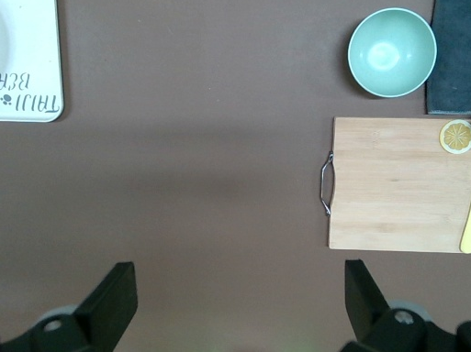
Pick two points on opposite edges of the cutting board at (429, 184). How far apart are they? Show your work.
Real size: about 23.9 cm
Endpoints: (427, 252), (431, 118)
Apparent size = sqrt((431 - 427)^2 + (252 - 118)^2) = 134 px
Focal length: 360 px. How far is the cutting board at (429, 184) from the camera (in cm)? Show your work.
Depth = focal length * real size / apparent size = 360 * 23.9 / 134 = 64.2 cm
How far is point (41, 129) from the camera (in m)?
0.634
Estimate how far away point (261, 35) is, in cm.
59.1
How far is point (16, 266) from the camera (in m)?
0.678
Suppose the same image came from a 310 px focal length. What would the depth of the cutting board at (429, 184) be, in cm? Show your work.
Depth = focal length * real size / apparent size = 310 * 23.9 / 134 = 55.3 cm
